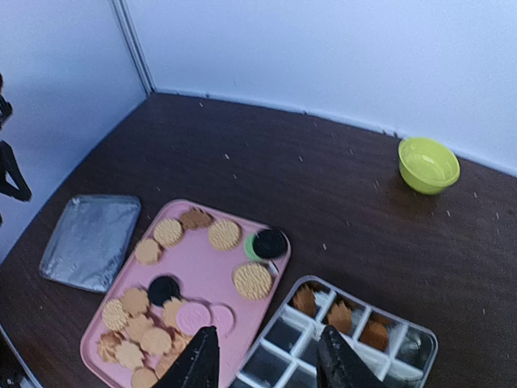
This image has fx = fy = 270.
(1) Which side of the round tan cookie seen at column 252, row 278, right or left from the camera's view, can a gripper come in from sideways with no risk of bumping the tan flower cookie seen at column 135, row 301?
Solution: right
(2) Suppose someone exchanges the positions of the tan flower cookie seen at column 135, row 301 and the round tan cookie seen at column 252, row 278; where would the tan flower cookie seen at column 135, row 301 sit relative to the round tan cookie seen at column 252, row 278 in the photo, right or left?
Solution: right
